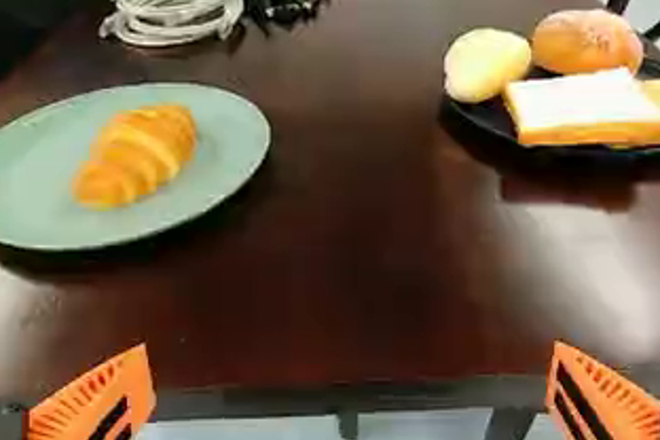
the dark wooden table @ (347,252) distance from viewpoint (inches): 14.0
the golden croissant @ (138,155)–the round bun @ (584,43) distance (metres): 0.421
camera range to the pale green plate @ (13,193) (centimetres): 40.5
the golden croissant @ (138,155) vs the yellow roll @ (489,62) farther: yellow roll
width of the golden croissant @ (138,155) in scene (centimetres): 6.7
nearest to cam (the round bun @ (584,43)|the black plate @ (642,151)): black plate
